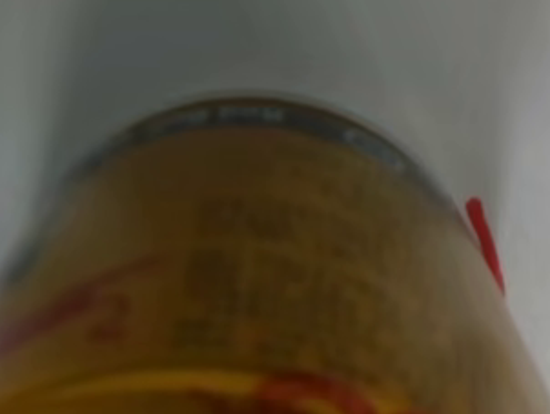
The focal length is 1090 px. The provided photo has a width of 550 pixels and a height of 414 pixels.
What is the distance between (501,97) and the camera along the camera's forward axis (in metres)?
0.14

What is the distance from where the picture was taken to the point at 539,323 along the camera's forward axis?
0.15 m

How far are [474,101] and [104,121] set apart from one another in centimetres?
4.7

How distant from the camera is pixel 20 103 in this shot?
141 millimetres

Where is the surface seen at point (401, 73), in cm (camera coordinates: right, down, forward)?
(1.6, -1.7, 13.7)

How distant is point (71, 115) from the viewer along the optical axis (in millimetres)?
141

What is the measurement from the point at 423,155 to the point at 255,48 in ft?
0.08

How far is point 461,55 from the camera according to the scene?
0.14 meters

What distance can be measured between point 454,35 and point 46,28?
51 millimetres

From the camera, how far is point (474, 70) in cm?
13.7

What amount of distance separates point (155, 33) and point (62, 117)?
17 millimetres

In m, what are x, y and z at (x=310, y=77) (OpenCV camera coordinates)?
(0.005, -0.016, 0.138)

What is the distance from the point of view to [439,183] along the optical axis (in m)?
0.14

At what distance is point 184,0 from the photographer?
135 mm

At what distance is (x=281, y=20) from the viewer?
13.6cm

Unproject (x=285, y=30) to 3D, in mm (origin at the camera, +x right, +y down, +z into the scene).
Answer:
(1, -22, 136)
